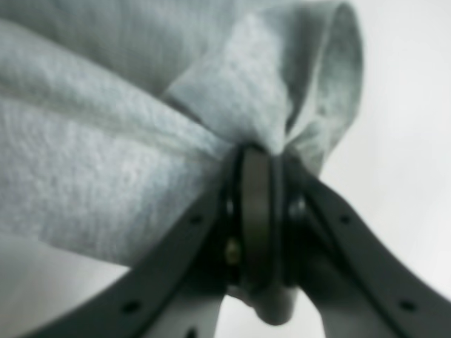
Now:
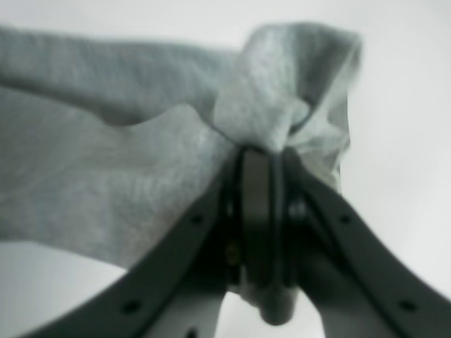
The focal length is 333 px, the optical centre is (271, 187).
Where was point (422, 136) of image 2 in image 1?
[410, 1]
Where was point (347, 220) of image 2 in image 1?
on the gripper
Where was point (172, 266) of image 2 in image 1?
on the gripper
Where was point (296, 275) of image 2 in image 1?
on the gripper
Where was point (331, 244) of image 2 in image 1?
on the gripper
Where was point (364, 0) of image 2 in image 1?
out of view
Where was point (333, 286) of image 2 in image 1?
on the gripper
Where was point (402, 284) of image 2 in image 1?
on the gripper
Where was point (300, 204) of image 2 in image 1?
on the gripper
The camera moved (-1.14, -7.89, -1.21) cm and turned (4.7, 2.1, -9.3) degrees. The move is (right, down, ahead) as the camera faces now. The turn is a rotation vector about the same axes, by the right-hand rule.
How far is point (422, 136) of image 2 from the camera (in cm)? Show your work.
In image 1: (410, 1)
Lens distortion: small
Corrected for the turn = (410, 1) rotated by (-4.7, -2.1, 9.3) degrees = (415, 60)
Disparity in y = 60 - 136 = -76 px
Pixels from centre = 60 - 187 = -127 px
Depth = (focal length * move down - pixels from centre * move ahead) / disparity = (333 * (-7.89) - (-127) * (-1.21)) / (-76) = (-2627.37 - 153.67) / (-76) = -2781.04 / (-76) = 36.6 cm
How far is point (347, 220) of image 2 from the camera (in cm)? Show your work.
In image 1: it moves with the camera, so can't triangulate
Estimated depth: about 8.4 cm
